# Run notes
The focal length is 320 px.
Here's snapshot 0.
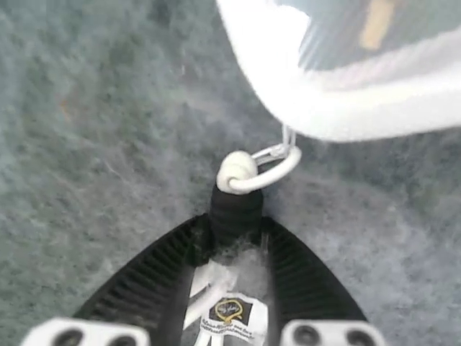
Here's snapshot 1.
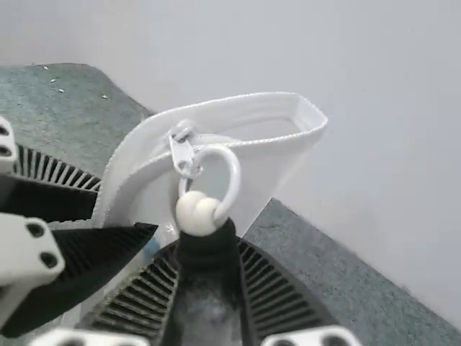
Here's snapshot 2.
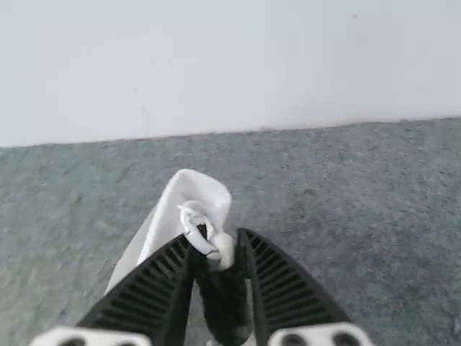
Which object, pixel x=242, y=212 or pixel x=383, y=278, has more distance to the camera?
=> Pixel x=242, y=212
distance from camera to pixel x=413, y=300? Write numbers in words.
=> Eleven inches
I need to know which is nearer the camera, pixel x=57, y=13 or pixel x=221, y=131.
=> Pixel x=57, y=13
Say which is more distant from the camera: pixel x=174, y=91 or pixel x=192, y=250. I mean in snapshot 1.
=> Pixel x=174, y=91
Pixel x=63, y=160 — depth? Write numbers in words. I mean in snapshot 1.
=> Sixteen inches
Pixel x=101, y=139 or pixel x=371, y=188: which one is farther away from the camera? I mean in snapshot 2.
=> Pixel x=101, y=139
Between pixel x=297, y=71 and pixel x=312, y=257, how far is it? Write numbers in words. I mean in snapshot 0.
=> Two inches
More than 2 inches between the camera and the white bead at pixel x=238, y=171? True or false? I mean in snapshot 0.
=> True
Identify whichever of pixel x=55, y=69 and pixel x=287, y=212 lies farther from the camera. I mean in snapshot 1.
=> Pixel x=55, y=69
